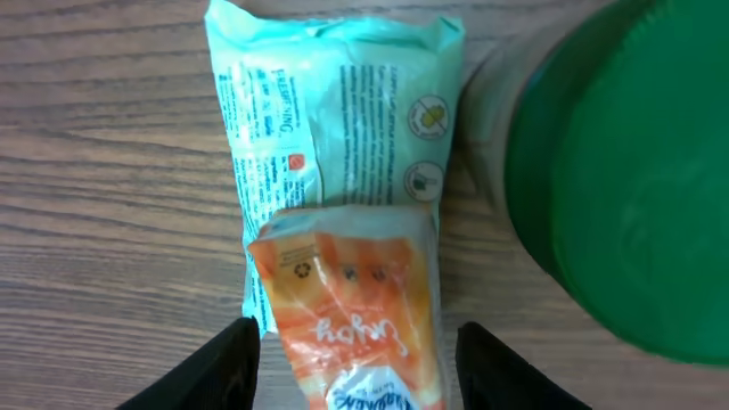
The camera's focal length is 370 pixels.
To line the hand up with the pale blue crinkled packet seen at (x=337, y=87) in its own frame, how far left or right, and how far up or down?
Move the gripper 0.7 cm to the left and 5.7 cm up.
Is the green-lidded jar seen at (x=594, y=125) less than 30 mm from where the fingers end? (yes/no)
No.
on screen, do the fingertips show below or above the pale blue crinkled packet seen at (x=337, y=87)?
The fingertips appear below the pale blue crinkled packet seen at (x=337, y=87) in the image.
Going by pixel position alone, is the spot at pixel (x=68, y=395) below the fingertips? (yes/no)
Yes.
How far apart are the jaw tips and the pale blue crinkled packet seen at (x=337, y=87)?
7.1 cm in a straight line.
